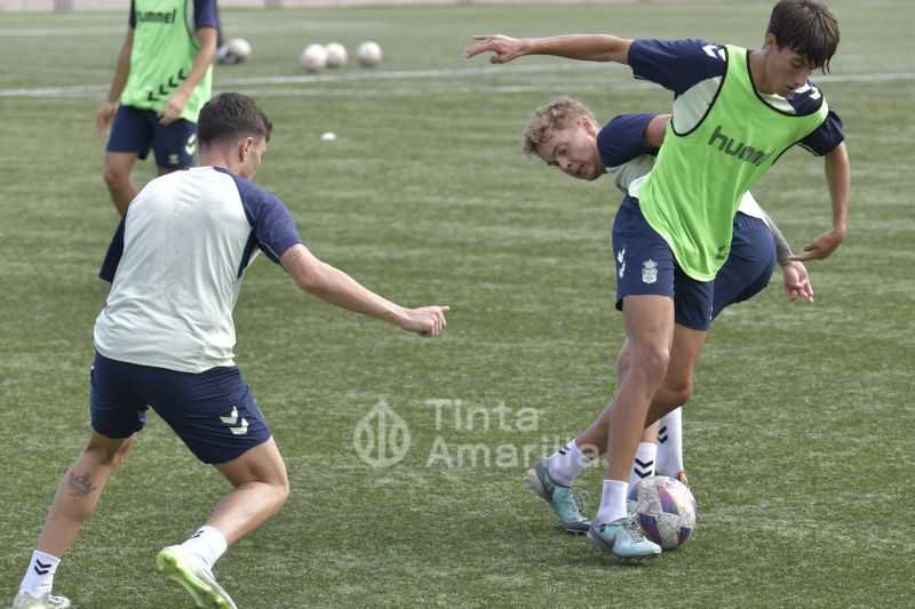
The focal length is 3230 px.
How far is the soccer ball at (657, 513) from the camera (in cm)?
1137.5
